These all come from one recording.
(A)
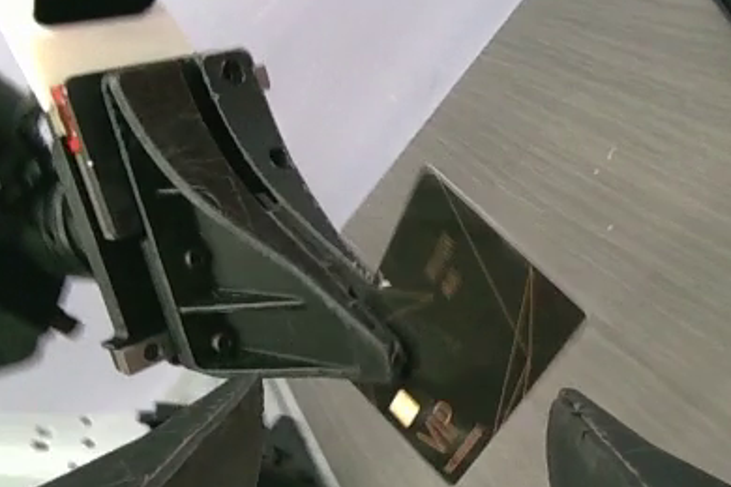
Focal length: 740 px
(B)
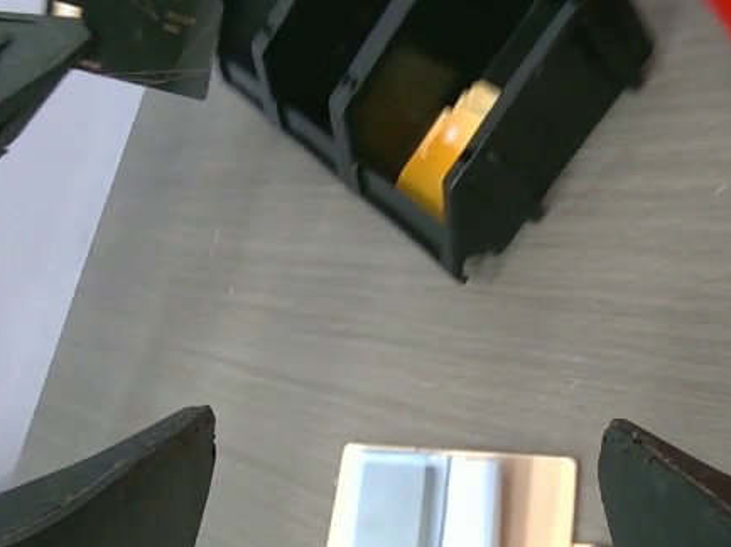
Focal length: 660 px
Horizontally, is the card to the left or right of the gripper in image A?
right
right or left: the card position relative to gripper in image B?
left
